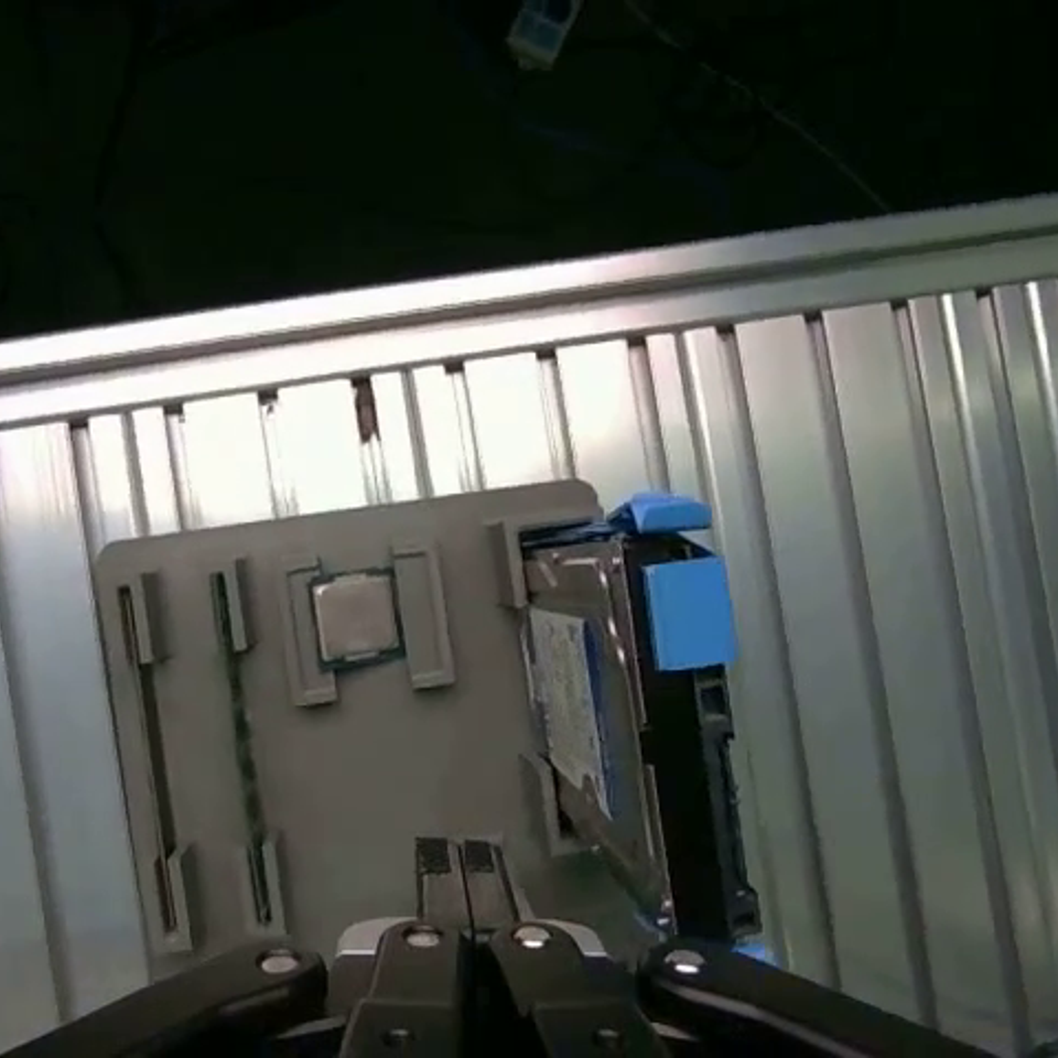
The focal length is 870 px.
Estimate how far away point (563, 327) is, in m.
0.373
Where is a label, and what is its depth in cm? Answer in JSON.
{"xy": [560, 644], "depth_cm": 28.5}
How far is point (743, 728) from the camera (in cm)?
37.2
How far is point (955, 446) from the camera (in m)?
0.379
